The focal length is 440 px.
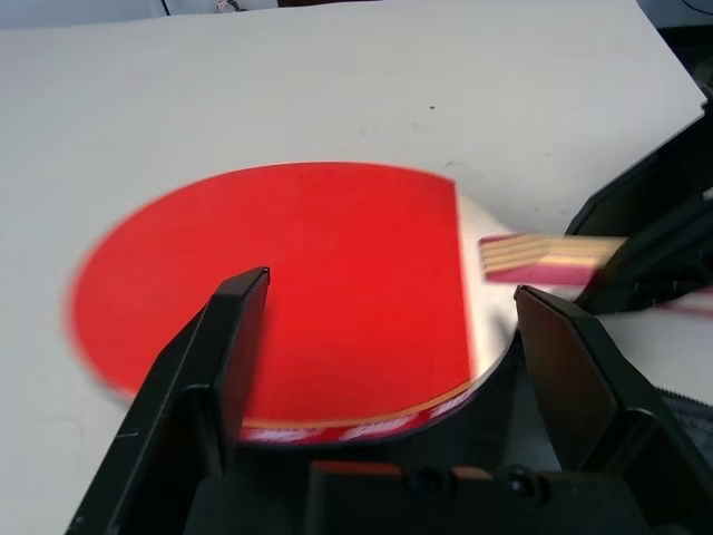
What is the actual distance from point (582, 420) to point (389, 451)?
13.0 cm

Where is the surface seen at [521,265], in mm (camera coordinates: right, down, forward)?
(59, -2, 157)

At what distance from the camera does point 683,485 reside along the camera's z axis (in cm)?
6.9

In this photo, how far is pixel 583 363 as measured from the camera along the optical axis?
9.0cm

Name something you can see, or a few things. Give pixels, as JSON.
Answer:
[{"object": "blade", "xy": [301, 279]}]

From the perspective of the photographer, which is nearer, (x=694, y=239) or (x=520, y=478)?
(x=520, y=478)

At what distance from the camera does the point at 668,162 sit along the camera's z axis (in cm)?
15.6

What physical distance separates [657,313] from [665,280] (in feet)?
0.392

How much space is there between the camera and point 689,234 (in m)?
0.128

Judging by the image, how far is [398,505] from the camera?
0.183ft

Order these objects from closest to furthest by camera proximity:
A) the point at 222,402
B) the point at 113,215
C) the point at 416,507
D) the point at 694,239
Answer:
1. the point at 416,507
2. the point at 222,402
3. the point at 694,239
4. the point at 113,215

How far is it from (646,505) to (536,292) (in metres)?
0.055

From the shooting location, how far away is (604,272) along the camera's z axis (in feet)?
0.477

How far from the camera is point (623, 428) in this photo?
0.259ft

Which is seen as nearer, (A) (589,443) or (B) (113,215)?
(A) (589,443)

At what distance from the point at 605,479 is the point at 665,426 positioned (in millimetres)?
22

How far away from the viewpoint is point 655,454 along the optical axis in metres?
0.075

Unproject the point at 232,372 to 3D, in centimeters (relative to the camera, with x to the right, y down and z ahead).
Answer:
(-2.5, 2.1, 8.9)
